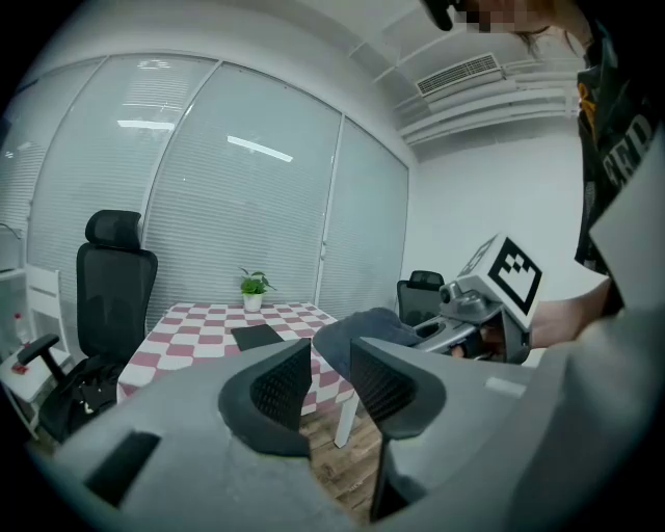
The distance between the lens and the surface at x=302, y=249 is 1.038 m.
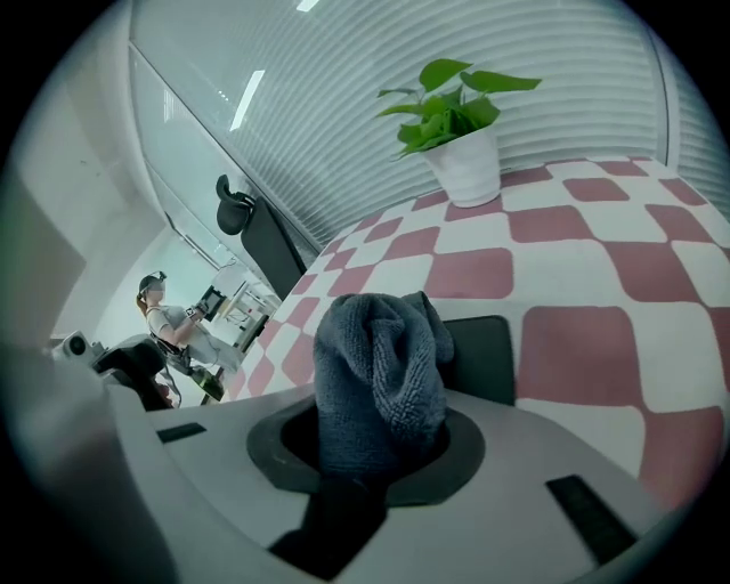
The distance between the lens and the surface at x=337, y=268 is 0.345 m.
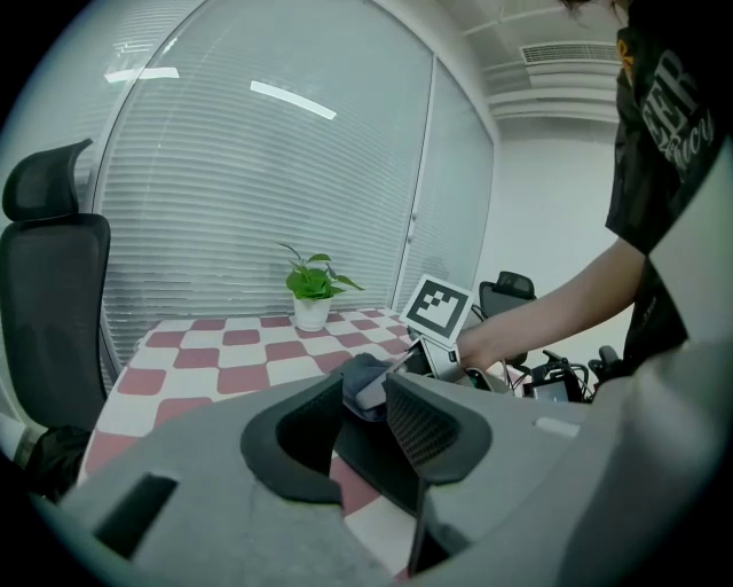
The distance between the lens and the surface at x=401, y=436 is 0.088 m.
